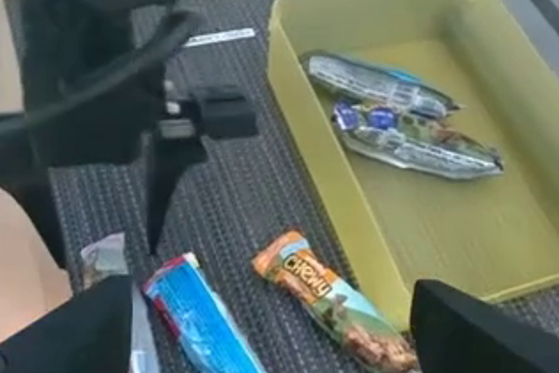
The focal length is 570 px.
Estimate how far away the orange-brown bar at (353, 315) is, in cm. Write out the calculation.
Actual size ≈ 3.3 cm
Edges: (331, 338), (369, 300)
Apparent size = √((369 − 331)² + (338 − 300)²) = 54 px
Depth = focal length × actual size ÷ apparent size = 570 × 3.3 ÷ 54 = 34.8 cm
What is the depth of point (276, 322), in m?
0.37
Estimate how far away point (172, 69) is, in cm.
46.2
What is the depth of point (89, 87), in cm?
23.7
